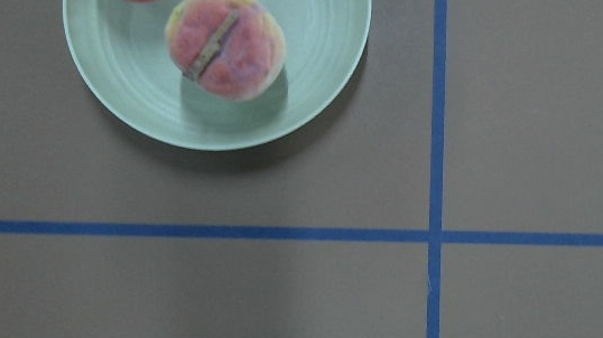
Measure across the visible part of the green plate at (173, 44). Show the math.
Actual size ~ 22.3 cm
Edges: (68, 44), (364, 44)
Size in the image = 364 - 68 = 296 px
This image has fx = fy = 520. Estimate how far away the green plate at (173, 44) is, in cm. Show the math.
Depth = focal length * actual size / size in the image = 520 * 22.3 / 296 = 39.2 cm
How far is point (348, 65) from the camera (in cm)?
39.6
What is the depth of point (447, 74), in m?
0.426
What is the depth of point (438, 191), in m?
0.420
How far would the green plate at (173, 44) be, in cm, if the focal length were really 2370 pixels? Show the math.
Depth = focal length * actual size / size in the image = 2370 * 22.3 / 296 = 178.6 cm
